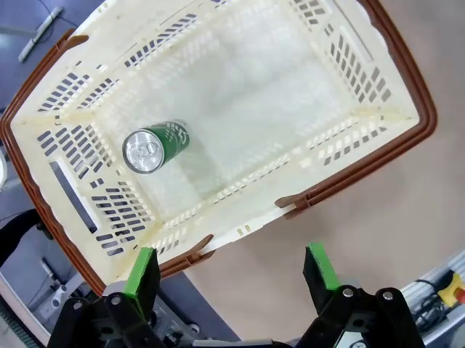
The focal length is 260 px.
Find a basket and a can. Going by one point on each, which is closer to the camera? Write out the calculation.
Basket: pixel (298, 94), depth ≈ 36.5 cm
Can: pixel (149, 146), depth ≈ 27.8 cm
Comparison: 27.8 < 36.5
Answer: can
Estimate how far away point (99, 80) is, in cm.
31.6
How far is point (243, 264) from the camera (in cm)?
45.5
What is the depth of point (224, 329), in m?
1.579
